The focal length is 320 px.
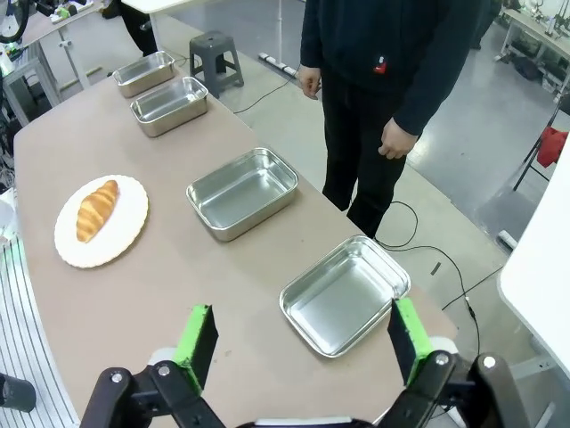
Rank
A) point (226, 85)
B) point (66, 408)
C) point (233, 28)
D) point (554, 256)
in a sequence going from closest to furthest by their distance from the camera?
point (66, 408) < point (554, 256) < point (226, 85) < point (233, 28)

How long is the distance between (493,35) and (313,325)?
527.2 centimetres

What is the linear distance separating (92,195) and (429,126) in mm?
2218

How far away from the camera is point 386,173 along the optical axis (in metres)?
1.023

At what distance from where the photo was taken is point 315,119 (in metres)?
2.138

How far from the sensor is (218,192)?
61.9 cm

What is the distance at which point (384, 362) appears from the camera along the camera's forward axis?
44.4 centimetres

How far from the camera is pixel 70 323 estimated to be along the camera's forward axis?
18.27 inches

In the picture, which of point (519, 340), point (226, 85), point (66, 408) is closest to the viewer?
point (66, 408)

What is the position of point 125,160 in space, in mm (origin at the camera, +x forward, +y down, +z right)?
(683, -141, -377)

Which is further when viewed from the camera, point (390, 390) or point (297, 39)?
point (297, 39)

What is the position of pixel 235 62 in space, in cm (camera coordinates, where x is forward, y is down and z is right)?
(220.0, -117.9, -37.5)

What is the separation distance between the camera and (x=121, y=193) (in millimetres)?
618

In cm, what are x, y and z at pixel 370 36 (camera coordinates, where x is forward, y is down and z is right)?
(60.6, -40.1, 18.4)

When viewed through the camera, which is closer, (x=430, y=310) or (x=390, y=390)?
(x=390, y=390)

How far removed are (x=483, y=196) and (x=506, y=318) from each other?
799 mm

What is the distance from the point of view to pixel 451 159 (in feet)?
6.358

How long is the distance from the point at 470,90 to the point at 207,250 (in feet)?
9.691

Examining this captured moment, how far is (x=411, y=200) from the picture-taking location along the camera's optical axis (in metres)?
1.736

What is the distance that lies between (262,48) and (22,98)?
221.7 cm

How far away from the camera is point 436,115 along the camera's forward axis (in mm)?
2206

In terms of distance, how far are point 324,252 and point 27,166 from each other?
82.9cm

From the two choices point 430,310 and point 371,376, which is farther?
point 430,310
